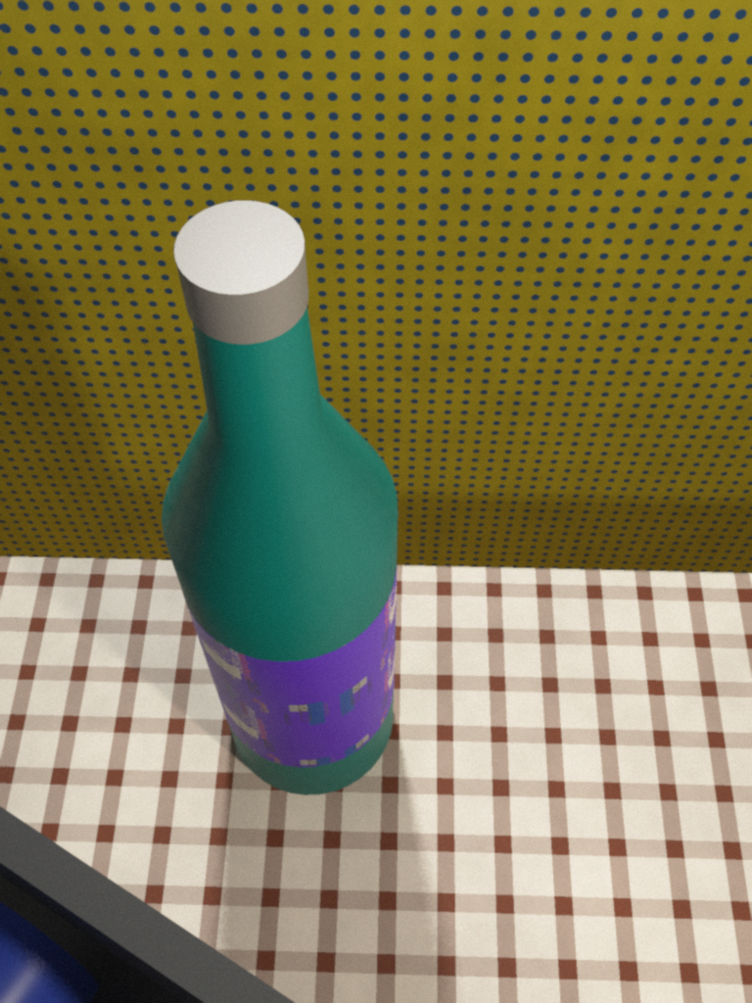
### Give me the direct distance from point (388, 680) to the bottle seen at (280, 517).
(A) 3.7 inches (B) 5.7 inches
B

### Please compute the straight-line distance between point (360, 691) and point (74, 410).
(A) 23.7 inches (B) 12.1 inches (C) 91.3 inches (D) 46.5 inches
A

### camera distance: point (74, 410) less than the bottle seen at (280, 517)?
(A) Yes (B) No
B

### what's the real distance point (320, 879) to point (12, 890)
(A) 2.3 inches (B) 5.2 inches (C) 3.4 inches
B

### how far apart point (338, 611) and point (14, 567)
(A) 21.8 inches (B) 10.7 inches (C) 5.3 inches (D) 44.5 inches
B

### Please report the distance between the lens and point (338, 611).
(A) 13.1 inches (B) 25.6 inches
A

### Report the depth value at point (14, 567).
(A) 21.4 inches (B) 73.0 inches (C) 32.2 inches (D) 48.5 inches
A

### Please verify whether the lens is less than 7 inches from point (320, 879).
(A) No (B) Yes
A

